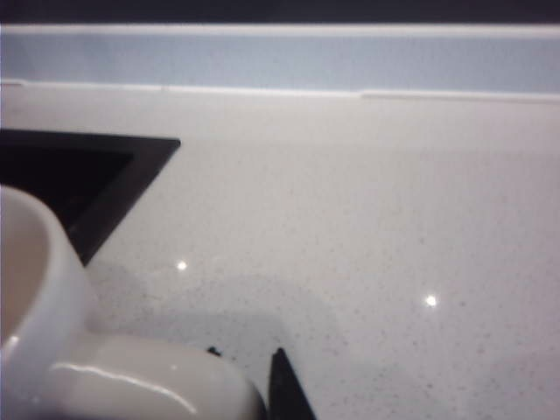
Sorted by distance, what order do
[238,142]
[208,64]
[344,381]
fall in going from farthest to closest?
[208,64], [238,142], [344,381]

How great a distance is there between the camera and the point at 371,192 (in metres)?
0.250

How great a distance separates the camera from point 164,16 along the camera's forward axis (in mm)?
371

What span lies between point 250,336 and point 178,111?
0.244 m

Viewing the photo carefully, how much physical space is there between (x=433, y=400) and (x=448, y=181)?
0.150m

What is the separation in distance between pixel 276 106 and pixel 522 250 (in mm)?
230

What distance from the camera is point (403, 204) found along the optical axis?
0.787ft

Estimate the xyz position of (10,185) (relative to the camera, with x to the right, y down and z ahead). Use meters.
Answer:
(-0.188, -0.016, 0.273)

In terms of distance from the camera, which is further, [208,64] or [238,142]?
[208,64]

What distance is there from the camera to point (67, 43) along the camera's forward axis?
38.6cm

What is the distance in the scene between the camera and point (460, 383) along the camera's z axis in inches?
5.97

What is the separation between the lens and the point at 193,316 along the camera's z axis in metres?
0.179

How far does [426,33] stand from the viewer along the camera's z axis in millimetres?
331

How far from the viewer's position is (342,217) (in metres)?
0.232

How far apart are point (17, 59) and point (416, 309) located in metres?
0.447

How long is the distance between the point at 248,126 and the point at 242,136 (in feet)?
0.057

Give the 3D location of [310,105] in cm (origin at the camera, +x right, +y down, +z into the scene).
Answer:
(2.2, -9.2, 35.6)

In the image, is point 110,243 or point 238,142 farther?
point 238,142

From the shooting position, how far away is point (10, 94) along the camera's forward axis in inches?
15.72

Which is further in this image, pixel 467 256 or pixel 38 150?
pixel 38 150

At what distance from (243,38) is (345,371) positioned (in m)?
0.297

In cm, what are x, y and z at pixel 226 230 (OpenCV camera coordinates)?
(-3.3, 1.2, 22.5)

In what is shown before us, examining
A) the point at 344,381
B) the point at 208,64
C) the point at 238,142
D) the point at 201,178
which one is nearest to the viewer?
the point at 344,381
